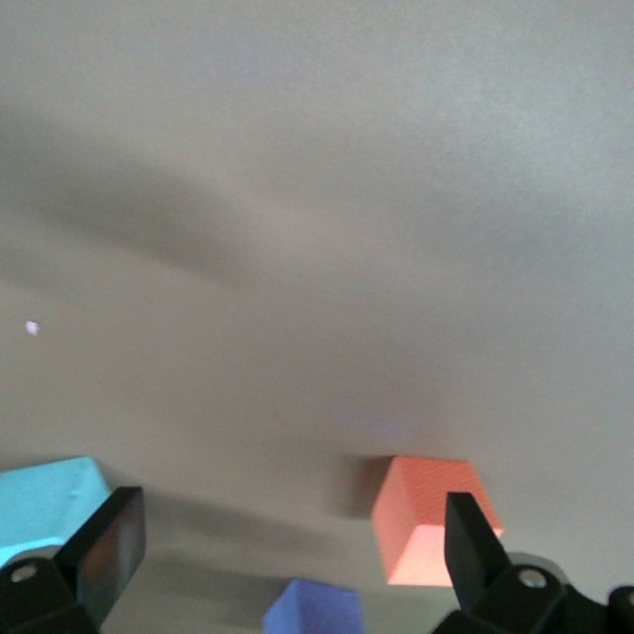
Prompt: Using pixel coordinates with the origin at the top-left corner, does the orange block seen at <410, 507> have a larger x value than the light blue block seen at <31, 507>?
Response: yes

Prompt: Swiping on a touchscreen showing this image from the light blue block seen at <31, 507> straight over to the orange block seen at <410, 507>, would the swipe go left or right?
Response: right

